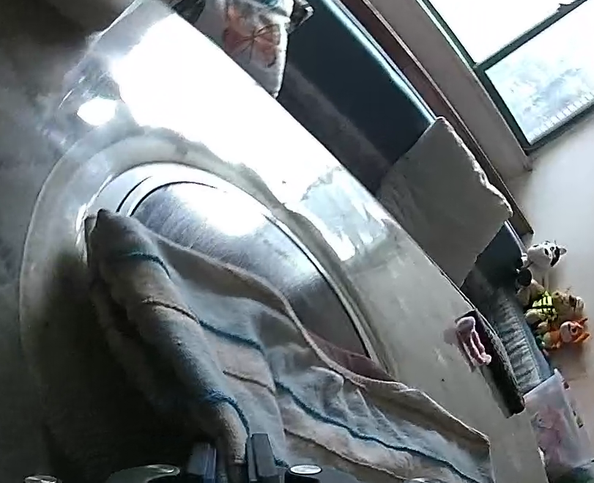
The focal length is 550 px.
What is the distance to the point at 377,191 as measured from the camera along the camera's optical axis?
86.36 inches

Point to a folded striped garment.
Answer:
(228, 341)

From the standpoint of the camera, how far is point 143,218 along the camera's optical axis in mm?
274

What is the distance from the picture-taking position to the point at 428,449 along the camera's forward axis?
38.1 centimetres

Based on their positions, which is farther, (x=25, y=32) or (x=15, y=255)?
(x=25, y=32)

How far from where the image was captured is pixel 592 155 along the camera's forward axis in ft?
9.145

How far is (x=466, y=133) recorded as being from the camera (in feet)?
8.254

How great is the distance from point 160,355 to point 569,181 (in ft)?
10.203

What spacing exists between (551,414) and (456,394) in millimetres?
1689

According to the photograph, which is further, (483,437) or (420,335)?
(420,335)

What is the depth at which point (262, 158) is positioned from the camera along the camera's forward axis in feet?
1.497

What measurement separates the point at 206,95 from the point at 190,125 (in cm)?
6.6

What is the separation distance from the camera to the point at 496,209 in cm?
221.6

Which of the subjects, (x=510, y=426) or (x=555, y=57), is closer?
(x=510, y=426)

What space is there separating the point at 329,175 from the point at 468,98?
2510mm

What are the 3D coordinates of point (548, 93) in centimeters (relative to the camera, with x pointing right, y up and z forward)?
(148.9, 90.4, 292.0)

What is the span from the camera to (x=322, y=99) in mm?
1981

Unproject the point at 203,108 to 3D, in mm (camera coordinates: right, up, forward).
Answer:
(-71, 105, 417)
